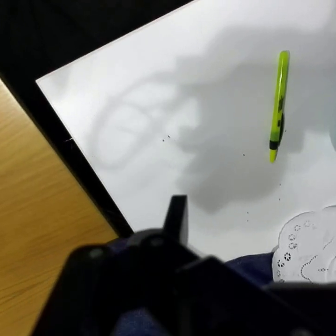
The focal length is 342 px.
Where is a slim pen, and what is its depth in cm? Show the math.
Position in the image: (278, 107)
Edge pixels: (273, 162), (285, 51)
Apparent span = √((285 - 273)² + (162 - 51)²) = 112 px
Actual span ≈ 15.7 cm
Depth = focal length × actual span / apparent span = 342 × 15.7 / 112 = 47.9 cm
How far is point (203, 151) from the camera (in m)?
0.51
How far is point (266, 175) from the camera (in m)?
0.52
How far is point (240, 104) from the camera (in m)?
0.48
